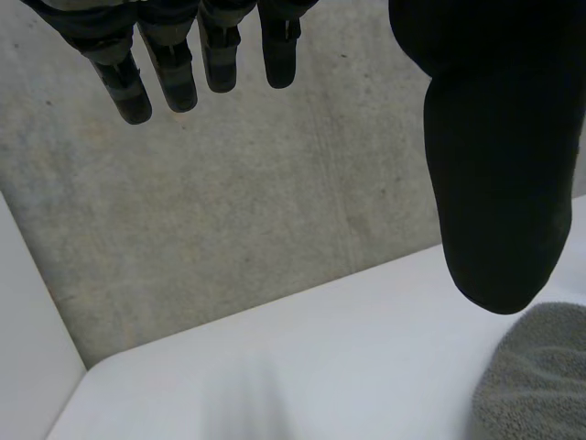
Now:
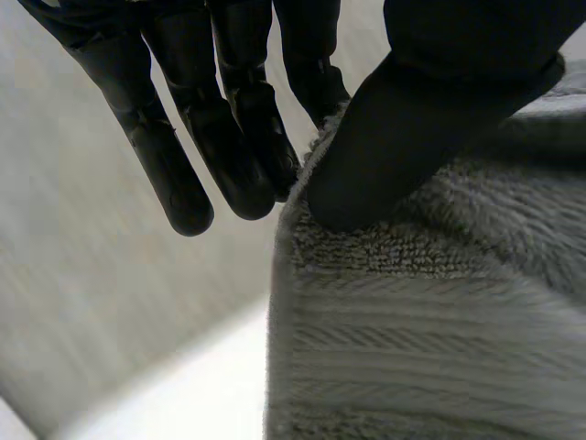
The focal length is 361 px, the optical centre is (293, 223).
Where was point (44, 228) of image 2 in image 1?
[120, 214]
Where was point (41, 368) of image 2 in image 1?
[94, 312]
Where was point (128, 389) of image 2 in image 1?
[151, 343]
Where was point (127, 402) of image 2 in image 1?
[151, 353]
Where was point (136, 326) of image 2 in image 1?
[167, 300]
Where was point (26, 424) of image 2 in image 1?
[76, 349]
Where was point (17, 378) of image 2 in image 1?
[76, 315]
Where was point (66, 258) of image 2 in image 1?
[130, 240]
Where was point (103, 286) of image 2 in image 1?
[151, 265]
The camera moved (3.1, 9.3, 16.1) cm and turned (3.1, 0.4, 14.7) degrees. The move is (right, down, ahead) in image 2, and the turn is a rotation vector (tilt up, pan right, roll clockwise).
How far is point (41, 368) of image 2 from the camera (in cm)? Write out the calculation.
In image 1: (94, 312)
Lens distortion: small
Without the rotation = (94, 312) rotated by (-3.1, -0.4, -14.7) degrees = (119, 383)
Disparity in x = 119 - 41 = 78 px
Pixels from centre = 119 - 293 = -174 px
Depth = (focal length * move right - pixels from centre * move ahead) / disparity = (361 * 3.1 - (-174) * 16.1) / 78 = (1119.1 - (-2801.4)) / 78 = 3920.5 / 78 = 50.3 cm
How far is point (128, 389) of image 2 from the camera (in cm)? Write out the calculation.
In image 1: (151, 343)
Lens distortion: small
Without the rotation = (151, 343) rotated by (-3.1, -0.4, -14.7) degrees = (183, 399)
Disparity in x = 183 - 128 = 55 px
Pixels from centre = 183 - 293 = -110 px
Depth = (focal length * move right - pixels from centre * move ahead) / disparity = (361 * 3.1 - (-110) * 16.1) / 55 = (1119.1 - (-1771)) / 55 = 2890.1 / 55 = 52.5 cm
